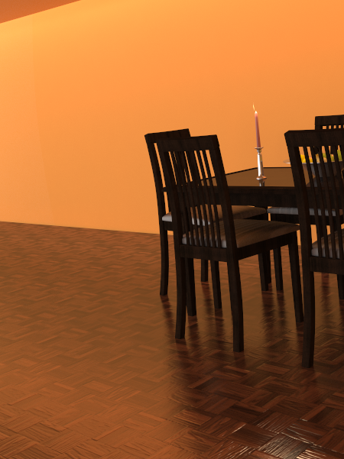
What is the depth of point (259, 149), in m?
2.861
